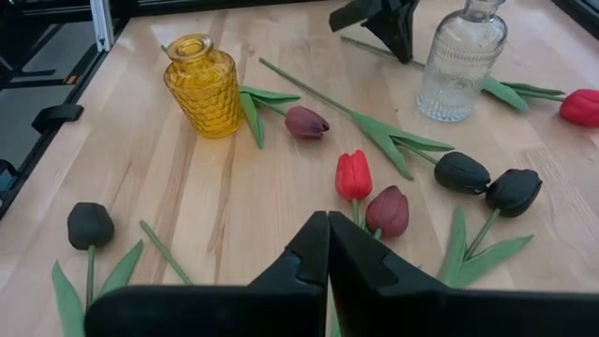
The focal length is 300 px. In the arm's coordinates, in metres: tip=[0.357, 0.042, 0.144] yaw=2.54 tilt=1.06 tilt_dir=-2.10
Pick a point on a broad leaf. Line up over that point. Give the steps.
Broad leaf: pixel (69, 304)
Spot straight below the gripper: (339, 322)
Offset right in the image ≈ -0.198 m
Offset up in the image ≈ 0.009 m
Image right, in the arm's axes = (cos(yaw), sin(yaw)) = (cos(2.54), sin(2.54)) = (-0.824, 0.566)
Image up, in the arm's axes = (-sin(yaw), cos(yaw)) = (-0.566, -0.824)
Move = offset right · image right + offset up · image up = -0.198 · (-0.824, 0.566) + 0.009 · (-0.566, -0.824) = (0.158, -0.119) m
Target = tip + move = (0.357, 0.042) + (0.158, -0.119) = (0.515, -0.077) m
Length of the move = √(0.158² + (-0.119)²) = 0.198 m
Lined up already (within 0.02 m)? 0.198 ≥ 0.02, so no
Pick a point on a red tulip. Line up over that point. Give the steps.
Red tulip: pixel (578, 109)
Spot straight below the gripper: (339, 322)
Offset right in the image ≈ 0.260 m
Offset up in the image ≈ 0.192 m
Image right, in the arm's axes = (cos(yaw), sin(yaw)) = (cos(2.54), sin(2.54)) = (-0.824, 0.566)
Image up, in the arm's axes = (-sin(yaw), cos(yaw)) = (-0.566, -0.824)
Move = offset right · image right + offset up · image up = 0.260 · (-0.824, 0.566) + 0.192 · (-0.566, -0.824) = (-0.323, -0.011) m
Target = tip + move = (0.357, 0.042) + (-0.323, -0.011) = (0.034, 0.031) m
Length of the move = √((-0.323)² + (-0.011)²) = 0.323 m
Lined up already (within 0.02 m)? 0.323 ≥ 0.02, so no
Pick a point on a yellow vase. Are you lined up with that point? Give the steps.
Yellow vase: pixel (200, 74)
Spot straight below the gripper: (339, 322)
Offset right in the image ≈ -0.117 m
Offset up in the image ≈ 0.202 m
Image right, in the arm's axes = (cos(yaw), sin(yaw)) = (cos(2.54), sin(2.54)) = (-0.824, 0.566)
Image up, in the arm's axes = (-sin(yaw), cos(yaw)) = (-0.566, -0.824)
Move = offset right · image right + offset up · image up = -0.117 · (-0.824, 0.566) + 0.202 · (-0.566, -0.824) = (-0.018, -0.233) m
Target = tip + move = (0.357, 0.042) + (-0.018, -0.233) = (0.339, -0.191) m
Length of the move = √((-0.018)² + (-0.233)²) = 0.234 m
Lined up (within 0.02 m)? 0.234 ≥ 0.02, so no
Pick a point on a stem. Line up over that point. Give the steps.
Stem: pixel (165, 252)
Spot straight below the gripper: (339, 322)
Offset right in the image ≈ -0.148 m
Offset up in the image ≈ 0.057 m
Image right, in the arm's axes = (cos(yaw), sin(yaw)) = (cos(2.54), sin(2.54)) = (-0.824, 0.566)
Image up, in the arm's axes = (-sin(yaw), cos(yaw)) = (-0.566, -0.824)
Move = offset right · image right + offset up · image up = -0.148 · (-0.824, 0.566) + 0.057 · (-0.566, -0.824) = (0.090, -0.131) m
Target = tip + move = (0.357, 0.042) + (0.090, -0.131) = (0.447, -0.089) m
Length of the move = √(0.090² + (-0.131)²) = 0.159 m
Lined up already (within 0.02 m)? 0.159 ≥ 0.02, so no
